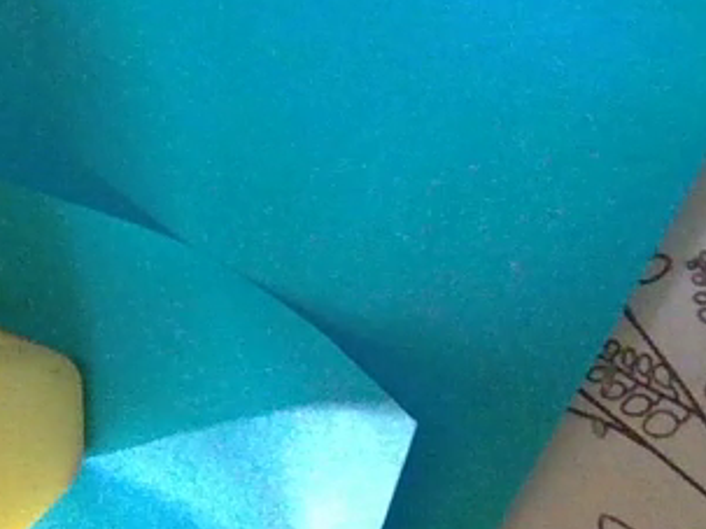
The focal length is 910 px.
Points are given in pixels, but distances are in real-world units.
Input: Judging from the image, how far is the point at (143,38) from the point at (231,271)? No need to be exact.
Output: 27 mm
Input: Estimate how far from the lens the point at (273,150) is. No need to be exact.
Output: 91 mm
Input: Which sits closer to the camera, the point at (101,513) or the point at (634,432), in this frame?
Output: the point at (634,432)
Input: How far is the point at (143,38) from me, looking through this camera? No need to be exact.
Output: 97 mm
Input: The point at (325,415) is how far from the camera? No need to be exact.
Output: 90 mm
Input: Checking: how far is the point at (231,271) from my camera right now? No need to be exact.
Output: 94 mm
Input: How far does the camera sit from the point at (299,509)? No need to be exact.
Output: 92 mm
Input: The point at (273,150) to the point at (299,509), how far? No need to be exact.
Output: 36 mm
